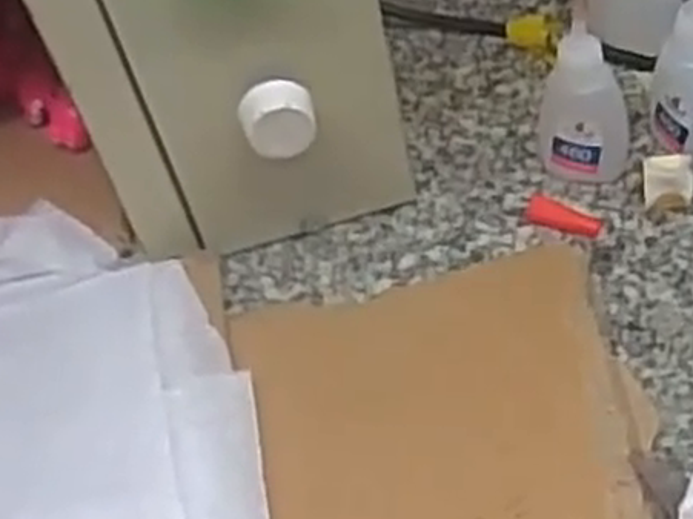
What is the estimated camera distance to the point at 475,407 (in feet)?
1.300

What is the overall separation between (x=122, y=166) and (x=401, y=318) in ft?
0.374

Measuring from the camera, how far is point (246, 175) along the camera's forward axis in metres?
0.446

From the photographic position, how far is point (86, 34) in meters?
0.393

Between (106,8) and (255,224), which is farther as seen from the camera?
(255,224)

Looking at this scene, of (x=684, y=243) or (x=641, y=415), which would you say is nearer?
(x=641, y=415)

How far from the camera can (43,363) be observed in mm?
424

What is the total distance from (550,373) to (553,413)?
1.8cm

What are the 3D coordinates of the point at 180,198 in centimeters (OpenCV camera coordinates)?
(-6.1, -2.2, 44.9)

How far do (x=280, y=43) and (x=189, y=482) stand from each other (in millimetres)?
150

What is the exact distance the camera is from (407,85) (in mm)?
526

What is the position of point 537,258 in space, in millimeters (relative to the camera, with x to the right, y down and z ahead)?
(72, 0, 440)

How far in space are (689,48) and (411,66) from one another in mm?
143

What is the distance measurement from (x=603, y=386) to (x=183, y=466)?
0.141 meters

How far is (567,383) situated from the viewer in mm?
397

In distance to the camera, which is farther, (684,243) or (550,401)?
(684,243)

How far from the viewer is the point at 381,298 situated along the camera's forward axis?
1.459ft

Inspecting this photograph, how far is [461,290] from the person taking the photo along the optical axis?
437 mm

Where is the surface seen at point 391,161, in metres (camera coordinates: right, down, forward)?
(0.018, -0.037, 0.450)

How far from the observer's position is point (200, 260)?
1.490 feet
